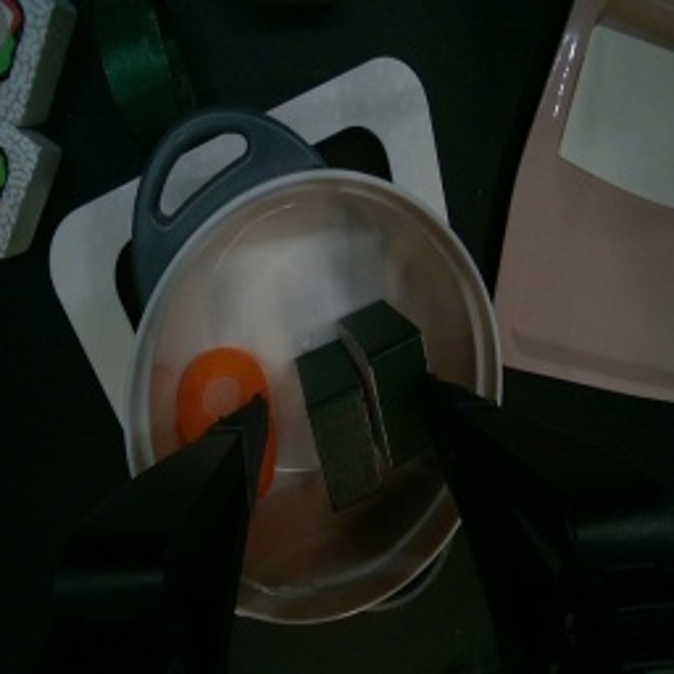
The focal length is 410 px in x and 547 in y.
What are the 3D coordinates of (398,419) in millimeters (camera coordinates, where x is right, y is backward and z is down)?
(25, -150, 22)

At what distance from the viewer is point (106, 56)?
13.6 centimetres

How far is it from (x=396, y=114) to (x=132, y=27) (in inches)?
3.89

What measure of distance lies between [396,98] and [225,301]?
0.09 m

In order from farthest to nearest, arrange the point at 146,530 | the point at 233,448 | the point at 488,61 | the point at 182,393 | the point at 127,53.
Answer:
the point at 488,61
the point at 182,393
the point at 127,53
the point at 233,448
the point at 146,530

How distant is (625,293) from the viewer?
24.3 cm

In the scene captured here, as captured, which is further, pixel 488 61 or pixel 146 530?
pixel 488 61

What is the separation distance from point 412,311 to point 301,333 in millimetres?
48

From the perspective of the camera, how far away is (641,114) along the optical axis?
0.707 ft

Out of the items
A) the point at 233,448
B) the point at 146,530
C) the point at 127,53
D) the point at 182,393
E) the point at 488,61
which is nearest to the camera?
the point at 146,530

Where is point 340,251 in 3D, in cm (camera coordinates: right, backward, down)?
(0.4, -16.8, -2.7)

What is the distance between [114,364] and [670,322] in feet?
1.03

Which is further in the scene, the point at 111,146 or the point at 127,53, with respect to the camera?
the point at 111,146

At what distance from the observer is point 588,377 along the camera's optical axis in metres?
0.25

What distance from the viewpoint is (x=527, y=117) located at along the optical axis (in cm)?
21.0

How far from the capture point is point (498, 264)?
0.743 feet

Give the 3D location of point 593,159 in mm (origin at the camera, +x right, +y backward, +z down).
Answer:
(142, -218, -73)

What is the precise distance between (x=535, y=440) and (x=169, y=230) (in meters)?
0.10

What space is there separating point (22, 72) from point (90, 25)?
0.107ft

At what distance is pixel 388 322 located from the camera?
0.16m

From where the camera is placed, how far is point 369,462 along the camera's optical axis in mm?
154

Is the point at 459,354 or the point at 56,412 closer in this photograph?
the point at 459,354

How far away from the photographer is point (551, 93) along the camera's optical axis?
0.664 ft
